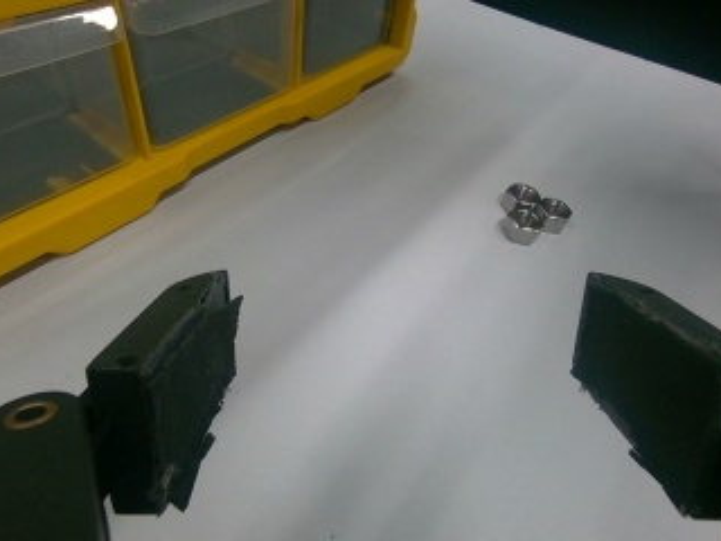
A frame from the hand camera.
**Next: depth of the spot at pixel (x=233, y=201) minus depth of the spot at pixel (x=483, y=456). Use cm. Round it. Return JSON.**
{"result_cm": 9}

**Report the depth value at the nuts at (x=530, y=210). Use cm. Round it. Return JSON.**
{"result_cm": 30}

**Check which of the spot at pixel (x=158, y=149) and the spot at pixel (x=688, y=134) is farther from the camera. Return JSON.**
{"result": "spot at pixel (x=688, y=134)"}

